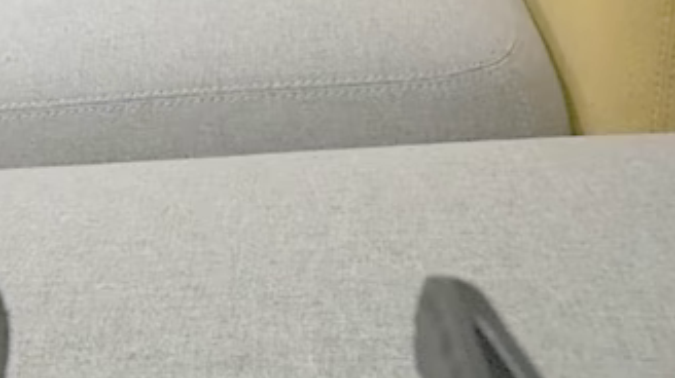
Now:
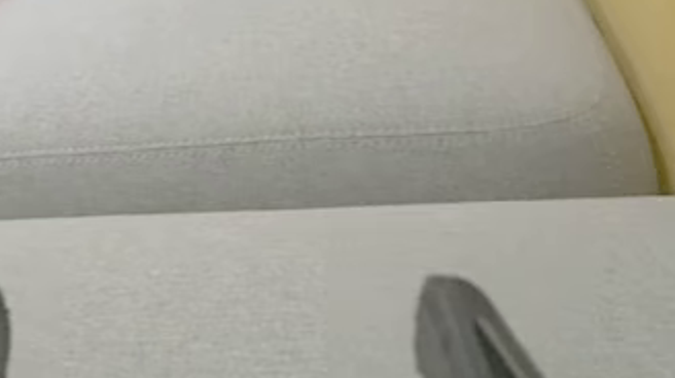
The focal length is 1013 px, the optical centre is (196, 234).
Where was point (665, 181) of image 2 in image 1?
[575, 124]
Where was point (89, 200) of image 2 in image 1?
[7, 157]
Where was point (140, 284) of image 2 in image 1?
[49, 229]
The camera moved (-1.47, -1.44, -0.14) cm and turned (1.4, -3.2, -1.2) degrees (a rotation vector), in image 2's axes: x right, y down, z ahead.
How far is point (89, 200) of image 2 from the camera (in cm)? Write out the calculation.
Same point in image 1: (7, 157)
Lens distortion: small
With the camera's turn undone = (7, 157) rotated by (-1.4, 3.2, 1.2) degrees = (67, 179)
Shift in x = 67 - 89 = -22 px
Pixels from centre = 67 - 196 = -129 px
Depth = (focal length * move right - pixels from centre * move ahead) / shift = (1013 * (-1.47) - (-129) * (-0.14)) / (-22) = (-1489.11 - 18.06) / (-22) = -1507.17 / (-22) = 68.5 cm
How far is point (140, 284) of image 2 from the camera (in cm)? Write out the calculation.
Same point in image 1: (49, 229)
Lens distortion: small
With the camera's turn undone = (49, 229) rotated by (-1.4, 3.2, 1.2) degrees = (106, 251)
Shift in x = 106 - 140 = -34 px
Pixels from centre = 106 - 196 = -90 px
Depth = (focal length * move right - pixels from centre * move ahead) / shift = (1013 * (-1.47) - (-90) * (-0.14)) / (-34) = (-1489.11 - 12.6) / (-34) = -1501.71 / (-34) = 44.2 cm
